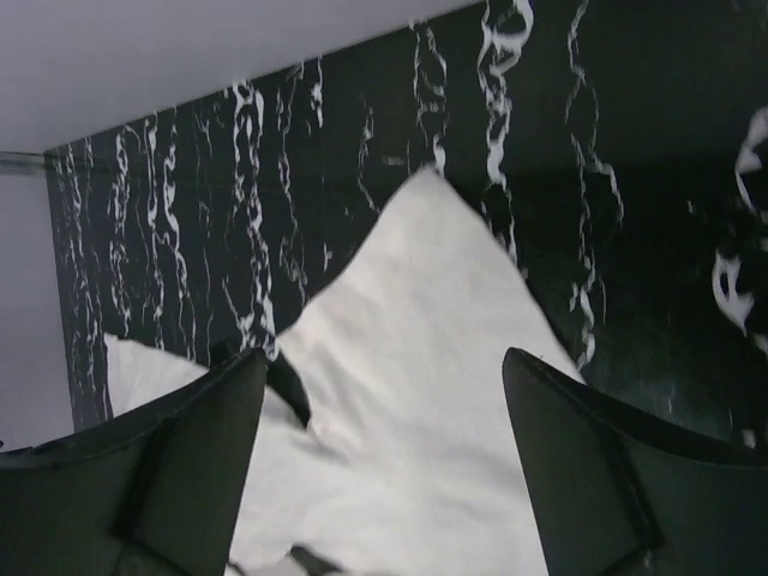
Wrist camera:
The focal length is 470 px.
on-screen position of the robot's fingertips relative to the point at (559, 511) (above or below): Above.
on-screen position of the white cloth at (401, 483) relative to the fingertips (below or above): Below.
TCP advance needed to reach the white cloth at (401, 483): 18 mm.
